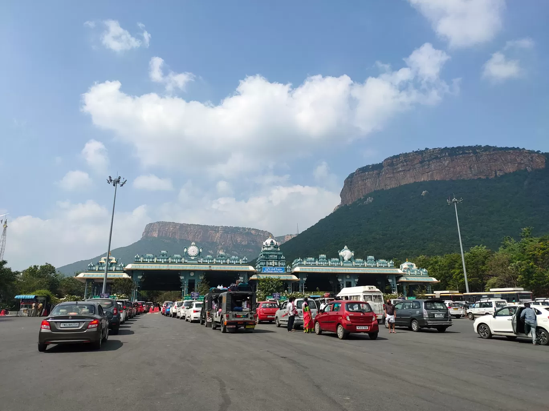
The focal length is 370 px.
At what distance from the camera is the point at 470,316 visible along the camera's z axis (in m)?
31.3

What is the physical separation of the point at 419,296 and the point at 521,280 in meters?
14.2

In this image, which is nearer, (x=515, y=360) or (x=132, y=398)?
(x=132, y=398)

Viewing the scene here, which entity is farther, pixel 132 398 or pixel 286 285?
pixel 286 285

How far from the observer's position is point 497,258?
65.1 meters

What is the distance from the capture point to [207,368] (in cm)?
835

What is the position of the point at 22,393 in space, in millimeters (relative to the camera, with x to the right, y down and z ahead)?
(-4217, 3162, 6176)

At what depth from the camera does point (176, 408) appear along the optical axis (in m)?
5.33

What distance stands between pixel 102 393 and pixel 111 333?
1224cm

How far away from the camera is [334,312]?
15867 millimetres

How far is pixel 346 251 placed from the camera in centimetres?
6538

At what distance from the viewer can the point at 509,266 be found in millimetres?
57469

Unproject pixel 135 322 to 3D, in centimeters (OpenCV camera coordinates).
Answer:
(-979, 826, 2605)

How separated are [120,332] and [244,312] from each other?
19.8 feet

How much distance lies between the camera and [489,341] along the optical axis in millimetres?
14773

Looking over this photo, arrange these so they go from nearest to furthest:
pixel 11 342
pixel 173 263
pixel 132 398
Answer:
pixel 132 398 < pixel 11 342 < pixel 173 263

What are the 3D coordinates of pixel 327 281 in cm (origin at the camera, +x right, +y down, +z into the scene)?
(1085, 1571, 7581)

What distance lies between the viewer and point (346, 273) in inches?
2377

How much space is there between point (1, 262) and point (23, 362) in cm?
4001

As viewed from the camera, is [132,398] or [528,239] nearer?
[132,398]

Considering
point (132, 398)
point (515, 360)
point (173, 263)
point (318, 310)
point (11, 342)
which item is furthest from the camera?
point (173, 263)

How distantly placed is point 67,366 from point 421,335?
14.6 metres

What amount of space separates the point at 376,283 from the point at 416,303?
56.4m
